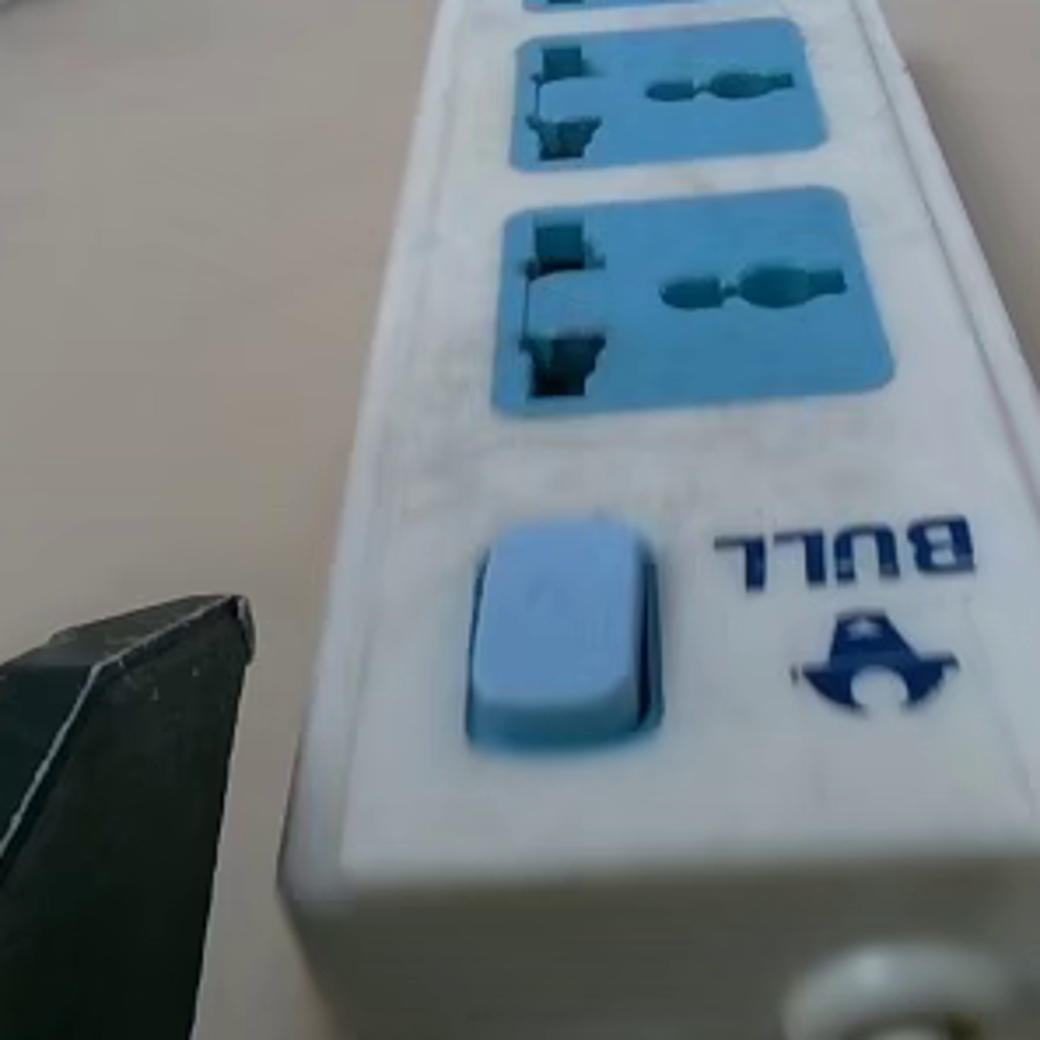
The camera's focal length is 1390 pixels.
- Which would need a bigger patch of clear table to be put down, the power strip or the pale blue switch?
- the power strip
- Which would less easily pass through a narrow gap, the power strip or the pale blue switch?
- the power strip
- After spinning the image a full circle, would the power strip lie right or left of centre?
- right
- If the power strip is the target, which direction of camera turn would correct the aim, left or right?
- right
